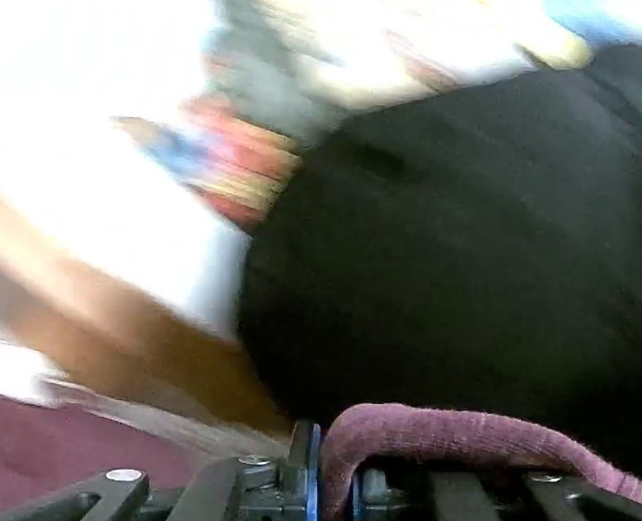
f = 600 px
For this image, is pixel (408, 373) less than 200 mm away from the camera? (yes/no)
=> No
As seen in the photo, which lies farther from the camera: pixel (438, 481) or pixel (392, 206)?
=> Pixel (392, 206)
Depth of pixel (350, 174) from the viewer?
=> 309 mm
Measured from the camera, is pixel (98, 47) farther than pixel (235, 423)? (yes/no)
=> Yes
Find the distance between pixel (609, 190) and the camera.
=> 289 mm
